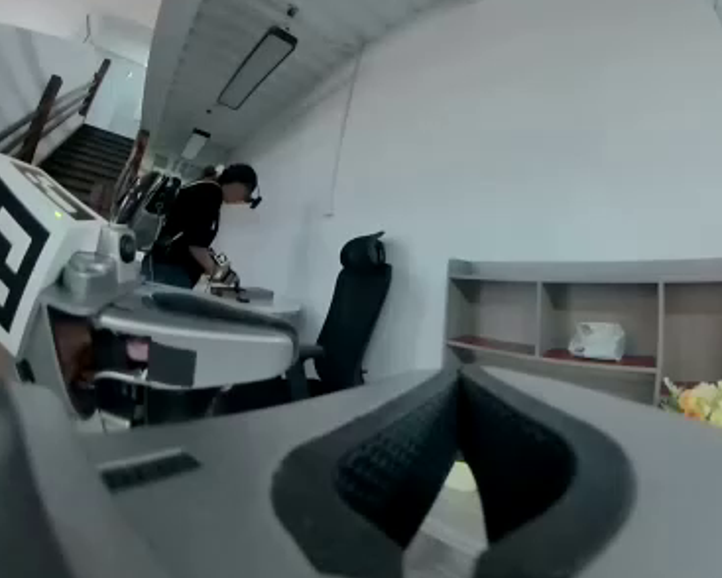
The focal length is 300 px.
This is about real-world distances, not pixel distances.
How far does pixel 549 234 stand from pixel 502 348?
0.378 meters

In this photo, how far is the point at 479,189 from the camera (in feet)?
3.197

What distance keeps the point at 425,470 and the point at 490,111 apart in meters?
1.212

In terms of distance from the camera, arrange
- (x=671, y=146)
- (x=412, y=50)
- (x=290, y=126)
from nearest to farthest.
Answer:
(x=671, y=146), (x=412, y=50), (x=290, y=126)

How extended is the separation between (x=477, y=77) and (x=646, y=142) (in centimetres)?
76.7

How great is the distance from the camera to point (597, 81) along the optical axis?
23.46 inches

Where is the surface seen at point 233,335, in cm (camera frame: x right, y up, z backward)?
(-6.5, -2.4, -15.7)

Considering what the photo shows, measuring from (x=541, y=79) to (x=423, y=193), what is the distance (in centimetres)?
66.4

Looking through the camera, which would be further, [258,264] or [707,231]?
[258,264]

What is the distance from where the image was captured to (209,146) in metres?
3.989

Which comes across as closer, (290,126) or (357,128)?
(357,128)

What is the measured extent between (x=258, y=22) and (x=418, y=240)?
2.036 metres

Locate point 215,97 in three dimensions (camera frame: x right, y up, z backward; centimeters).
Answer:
(-166.4, 188.9, -276.7)

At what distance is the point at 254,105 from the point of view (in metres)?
2.866

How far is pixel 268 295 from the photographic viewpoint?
1.979 metres

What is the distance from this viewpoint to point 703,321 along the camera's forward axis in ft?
1.422

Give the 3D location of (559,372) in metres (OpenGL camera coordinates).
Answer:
(0.555, -0.273, -0.747)

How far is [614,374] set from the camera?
0.619m

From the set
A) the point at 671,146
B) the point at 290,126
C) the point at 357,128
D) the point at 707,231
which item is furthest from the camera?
the point at 290,126

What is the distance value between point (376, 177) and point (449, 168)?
0.466 m

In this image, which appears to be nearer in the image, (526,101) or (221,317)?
(221,317)

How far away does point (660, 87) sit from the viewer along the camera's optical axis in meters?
0.442

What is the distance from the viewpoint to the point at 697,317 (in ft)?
1.461
